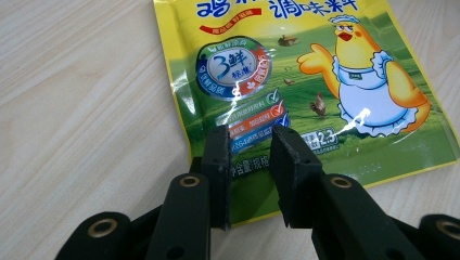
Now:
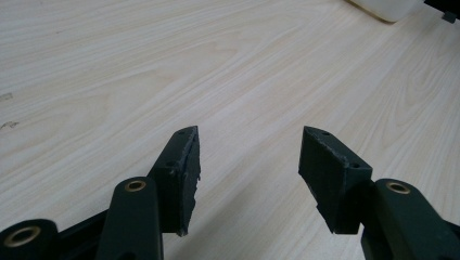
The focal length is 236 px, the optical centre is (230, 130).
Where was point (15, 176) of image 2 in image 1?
out of view
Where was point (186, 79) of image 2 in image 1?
[120, 69]
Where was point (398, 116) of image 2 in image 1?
[432, 60]
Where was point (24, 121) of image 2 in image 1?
out of view
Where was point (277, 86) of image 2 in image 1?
hidden
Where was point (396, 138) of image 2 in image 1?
hidden
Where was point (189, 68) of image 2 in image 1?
[124, 50]
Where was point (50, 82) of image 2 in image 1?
out of view
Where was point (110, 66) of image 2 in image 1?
[9, 72]
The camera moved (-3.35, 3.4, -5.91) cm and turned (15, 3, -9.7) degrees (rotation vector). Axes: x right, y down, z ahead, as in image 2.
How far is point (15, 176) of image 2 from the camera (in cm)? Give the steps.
Match in image 1: out of view, so can't triangulate
Depth ≈ 13.8 cm
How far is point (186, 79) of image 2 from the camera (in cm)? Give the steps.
Match in image 1: (120, 69)
Lens distortion: small
Without the rotation = (120, 69) rotated by (-15, -3, 9.7) degrees = (116, 113)
Parallax in x = 116 - 186 = -70 px
Pixels from centre = 116 - 230 = -114 px
Depth = (focal length × move right - pixels from centre × move ahead) / parallax = (236 × (-3.35) - (-114) × (-5.91)) / (-70) = (-790.6 - 673.74) / (-70) = -1464.34 / (-70) = 20.9 cm
